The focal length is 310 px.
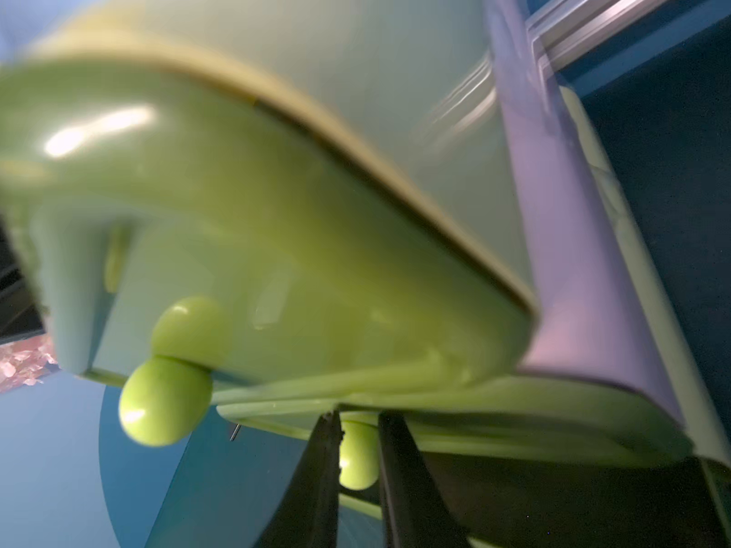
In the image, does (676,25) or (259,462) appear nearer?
(676,25)

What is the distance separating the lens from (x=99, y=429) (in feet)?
2.01

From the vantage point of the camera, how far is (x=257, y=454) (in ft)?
1.33

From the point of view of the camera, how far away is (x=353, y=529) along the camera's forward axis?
0.24m

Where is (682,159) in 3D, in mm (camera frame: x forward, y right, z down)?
(188, 184, -63)

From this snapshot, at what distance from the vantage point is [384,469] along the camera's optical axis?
3.17 inches

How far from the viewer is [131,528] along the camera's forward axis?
599mm

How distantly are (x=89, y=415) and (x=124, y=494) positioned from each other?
6.52 inches

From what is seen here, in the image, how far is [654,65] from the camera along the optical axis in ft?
0.75

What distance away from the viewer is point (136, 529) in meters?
0.60

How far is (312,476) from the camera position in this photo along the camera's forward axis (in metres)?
0.07

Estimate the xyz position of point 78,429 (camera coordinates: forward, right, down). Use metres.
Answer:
(0.587, -0.574, 0.289)

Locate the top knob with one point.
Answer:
(165, 401)

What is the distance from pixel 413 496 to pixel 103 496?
0.83m

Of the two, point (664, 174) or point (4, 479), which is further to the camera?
point (4, 479)

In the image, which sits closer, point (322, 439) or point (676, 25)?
point (322, 439)

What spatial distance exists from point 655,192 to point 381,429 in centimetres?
21.3

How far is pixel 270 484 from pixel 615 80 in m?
0.49
